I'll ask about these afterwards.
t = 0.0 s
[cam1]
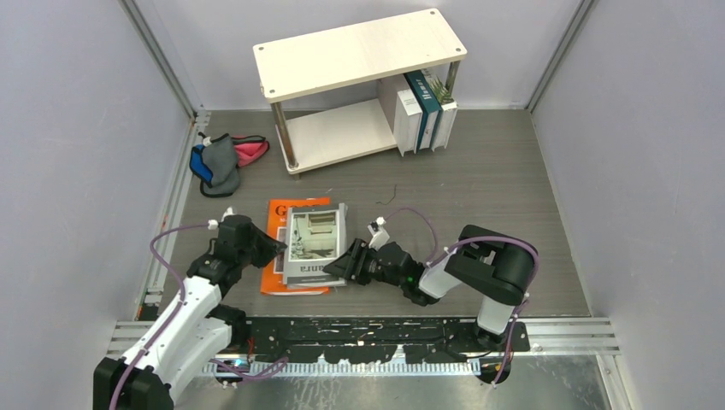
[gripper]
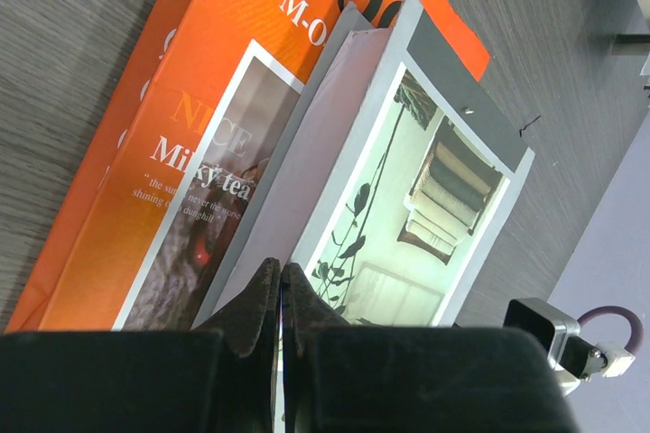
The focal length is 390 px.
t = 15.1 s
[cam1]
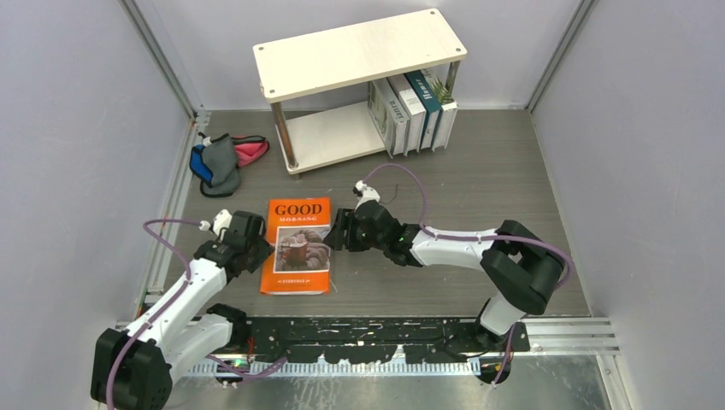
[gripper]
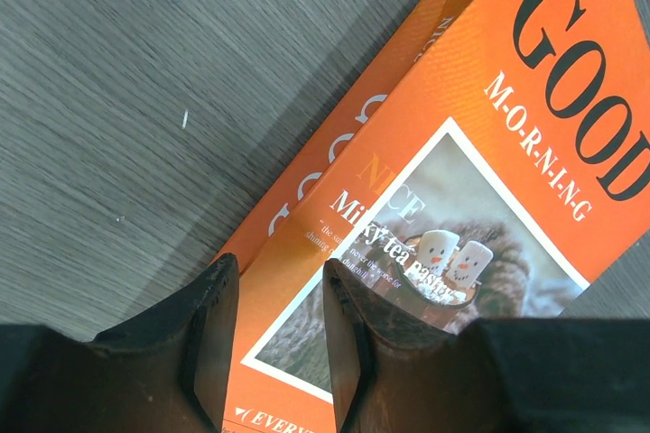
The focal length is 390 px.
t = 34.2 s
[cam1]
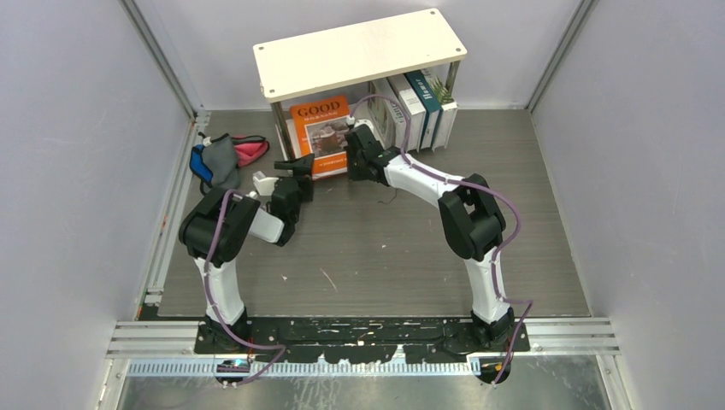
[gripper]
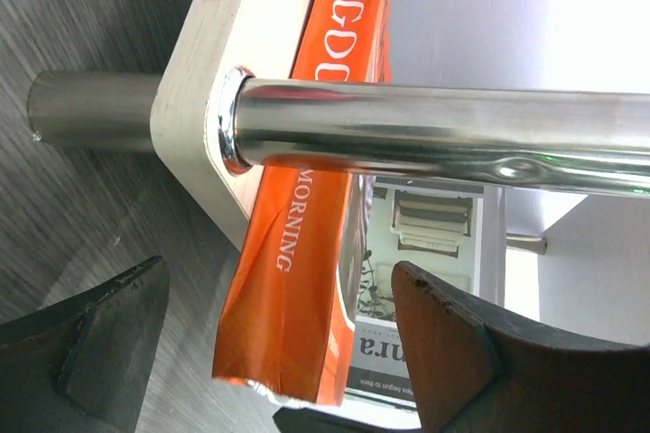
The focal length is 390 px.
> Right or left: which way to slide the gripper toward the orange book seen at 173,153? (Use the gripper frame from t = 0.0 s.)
Looks like left.
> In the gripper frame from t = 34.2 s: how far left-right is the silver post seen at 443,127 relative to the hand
That's 1.6 inches right.
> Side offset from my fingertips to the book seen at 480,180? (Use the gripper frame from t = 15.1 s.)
Estimate: 3.5 inches right.
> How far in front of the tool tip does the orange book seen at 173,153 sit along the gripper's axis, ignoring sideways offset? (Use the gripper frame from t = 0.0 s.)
1.1 inches ahead.
